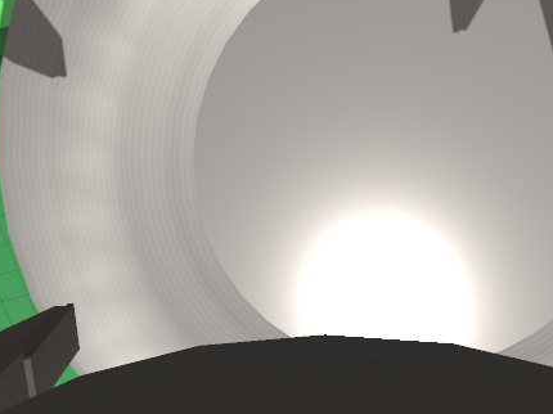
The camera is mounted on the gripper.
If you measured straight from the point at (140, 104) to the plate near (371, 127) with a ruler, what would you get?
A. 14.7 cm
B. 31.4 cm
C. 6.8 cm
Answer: C.
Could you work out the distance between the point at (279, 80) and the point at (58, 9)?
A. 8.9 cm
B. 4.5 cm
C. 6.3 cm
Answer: C.
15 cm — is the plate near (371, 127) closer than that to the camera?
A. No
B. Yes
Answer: A.
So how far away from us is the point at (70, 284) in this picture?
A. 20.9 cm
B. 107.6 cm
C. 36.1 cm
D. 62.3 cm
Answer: A.
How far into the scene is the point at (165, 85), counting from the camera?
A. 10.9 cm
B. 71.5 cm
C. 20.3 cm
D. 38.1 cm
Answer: C.
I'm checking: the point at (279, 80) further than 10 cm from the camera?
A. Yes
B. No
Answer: A.
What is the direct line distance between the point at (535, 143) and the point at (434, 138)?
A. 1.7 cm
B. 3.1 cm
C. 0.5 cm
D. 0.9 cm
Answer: B.
